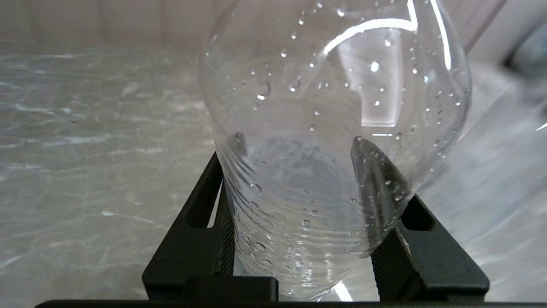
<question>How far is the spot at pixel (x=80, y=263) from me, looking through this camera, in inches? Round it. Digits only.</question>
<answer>6</answer>
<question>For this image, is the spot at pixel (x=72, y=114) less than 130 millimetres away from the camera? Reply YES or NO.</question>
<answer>NO</answer>
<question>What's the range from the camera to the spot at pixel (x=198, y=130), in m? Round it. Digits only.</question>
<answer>0.26</answer>
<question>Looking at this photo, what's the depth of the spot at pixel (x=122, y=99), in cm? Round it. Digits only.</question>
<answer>26</answer>
